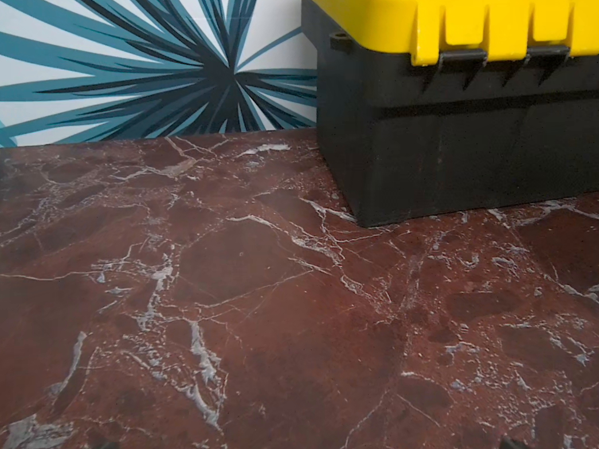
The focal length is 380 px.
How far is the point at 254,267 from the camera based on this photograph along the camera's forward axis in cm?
27.4

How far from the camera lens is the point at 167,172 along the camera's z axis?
0.366m

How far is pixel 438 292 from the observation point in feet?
0.852

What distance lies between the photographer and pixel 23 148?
395mm

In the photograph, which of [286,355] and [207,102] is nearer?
[286,355]

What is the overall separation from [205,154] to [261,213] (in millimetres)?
110

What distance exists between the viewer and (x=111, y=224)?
308 millimetres

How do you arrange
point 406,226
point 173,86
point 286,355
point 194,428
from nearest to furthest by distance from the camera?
point 194,428 → point 286,355 → point 406,226 → point 173,86

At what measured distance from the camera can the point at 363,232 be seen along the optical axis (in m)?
0.305

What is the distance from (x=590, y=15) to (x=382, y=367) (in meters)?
0.222

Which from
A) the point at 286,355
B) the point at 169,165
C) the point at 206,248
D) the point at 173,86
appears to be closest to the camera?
the point at 286,355

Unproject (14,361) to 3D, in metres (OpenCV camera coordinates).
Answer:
(-0.161, 0.073, 0.218)

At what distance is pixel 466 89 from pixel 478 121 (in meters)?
0.038

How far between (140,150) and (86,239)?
129 millimetres

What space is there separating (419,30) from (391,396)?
181 millimetres

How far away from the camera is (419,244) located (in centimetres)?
29.6

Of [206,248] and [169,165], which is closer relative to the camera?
[206,248]

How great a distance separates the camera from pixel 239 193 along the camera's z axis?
1.119 ft

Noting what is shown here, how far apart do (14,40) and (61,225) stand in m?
0.188

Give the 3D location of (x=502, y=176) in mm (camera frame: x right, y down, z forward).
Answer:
(160, -35, 302)

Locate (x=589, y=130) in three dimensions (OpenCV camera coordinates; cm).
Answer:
(21.7, -6.6, 28.6)

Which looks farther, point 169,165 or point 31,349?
point 169,165

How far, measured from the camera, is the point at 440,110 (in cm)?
24.2
